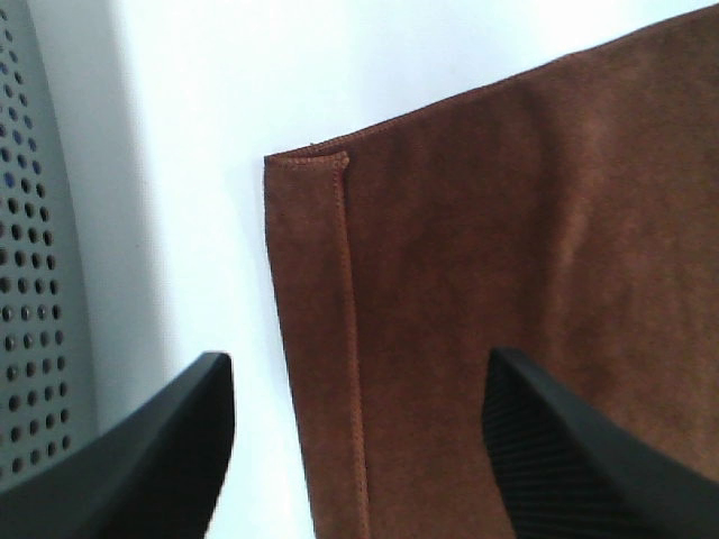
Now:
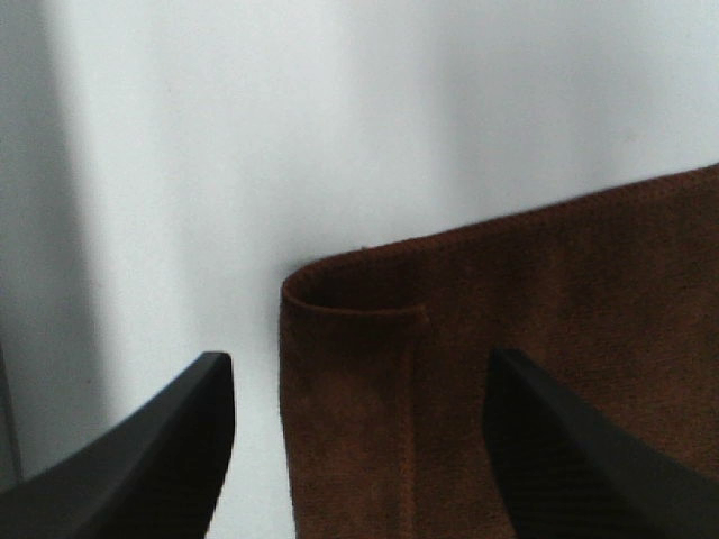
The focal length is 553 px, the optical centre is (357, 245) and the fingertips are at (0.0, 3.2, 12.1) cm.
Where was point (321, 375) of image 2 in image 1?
[289, 208]
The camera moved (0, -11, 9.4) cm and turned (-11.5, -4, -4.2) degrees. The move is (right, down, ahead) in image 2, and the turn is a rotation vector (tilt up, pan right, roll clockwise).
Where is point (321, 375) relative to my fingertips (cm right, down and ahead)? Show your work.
Same point in image 1: (289, 208)
Lens distortion: small
Corrected for the turn = (289, 208) rotated by (11.5, 4, 4.2) degrees = (333, 90)
Parallax in y = 90 - 375 = -285 px
Pixels from centre = 90 - 245 = -155 px
Depth = (focal length * move down - pixels from centre * move ahead) / parallax = (553 * (-11) - (-155) * 9.4) / (-285) = (-6083 - (-1457)) / (-285) = -4626 / (-285) = 16.2 cm
Right of the camera = (x - centre x) * depth / focal length = (321 - 357) * 16.2 / 553 = -1.1 cm
Down from the camera = (y - centre y) * depth / focal length = (375 - 245) * 16.2 / 553 = 3.8 cm
Offset = (right, down, depth) - fingertips = (-1.1, 3.8, 16.2) - (0.0, 3.2, 12.1) = (-1.1, 0.6, 4.1) cm
Between the fingers? no
